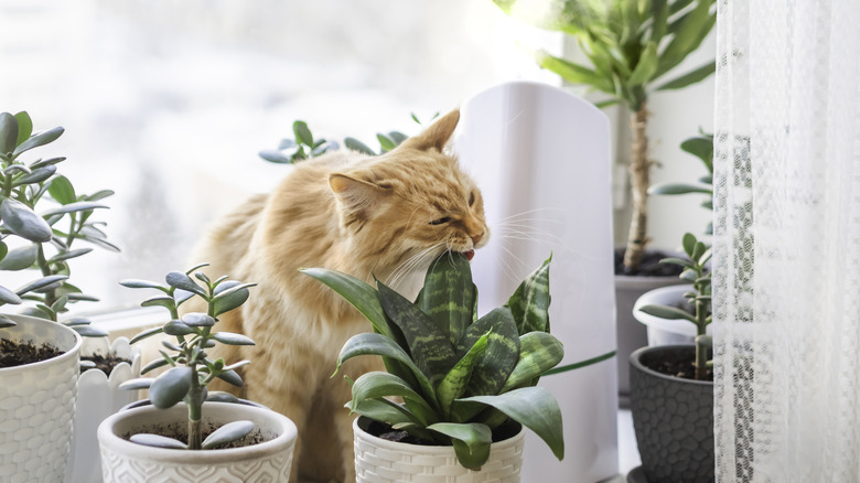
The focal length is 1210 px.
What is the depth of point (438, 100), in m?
1.747
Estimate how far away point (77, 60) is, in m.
1.341
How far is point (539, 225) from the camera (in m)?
1.163
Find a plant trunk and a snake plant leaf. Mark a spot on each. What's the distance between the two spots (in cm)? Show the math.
Plant trunk: at (637, 191), depth ~ 156.3 cm
Snake plant leaf: at (530, 412), depth ~ 90.8 cm
Offset in the image plane ~ 27.3 cm
Depth offset = 156.3 - 90.8 = 65.5 cm
Straight-line distance = sqrt(offset in the image plane**2 + depth offset**2) = sqrt(27.3**2 + 65.5**2) = 71.0 cm
